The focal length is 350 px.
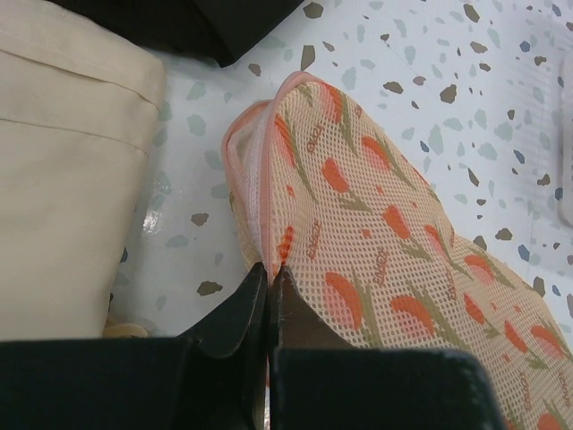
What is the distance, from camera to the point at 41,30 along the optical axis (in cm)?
17.8

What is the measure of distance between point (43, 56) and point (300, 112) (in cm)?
13.3

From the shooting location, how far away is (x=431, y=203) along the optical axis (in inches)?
9.34

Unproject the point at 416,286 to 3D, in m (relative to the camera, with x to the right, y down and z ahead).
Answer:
(0.070, 0.038, 0.195)

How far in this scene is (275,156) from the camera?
6.14 inches

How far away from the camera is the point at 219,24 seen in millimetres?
199

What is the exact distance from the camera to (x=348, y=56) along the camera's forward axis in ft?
0.934

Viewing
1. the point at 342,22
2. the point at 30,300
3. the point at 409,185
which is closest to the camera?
the point at 30,300

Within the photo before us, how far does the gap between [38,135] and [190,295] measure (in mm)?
116

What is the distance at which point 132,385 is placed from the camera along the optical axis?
3.1 cm

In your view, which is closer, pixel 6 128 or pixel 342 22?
pixel 6 128

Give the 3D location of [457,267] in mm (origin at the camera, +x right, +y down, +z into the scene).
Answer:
(108, 32, 227)

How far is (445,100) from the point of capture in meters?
0.309

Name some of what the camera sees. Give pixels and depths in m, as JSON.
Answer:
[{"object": "fabric", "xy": [271, 270], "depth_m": 0.130}]

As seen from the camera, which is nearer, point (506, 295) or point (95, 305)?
point (95, 305)

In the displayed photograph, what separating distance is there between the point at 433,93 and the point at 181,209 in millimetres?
237

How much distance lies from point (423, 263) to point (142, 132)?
17.8cm

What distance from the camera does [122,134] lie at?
0.609 ft
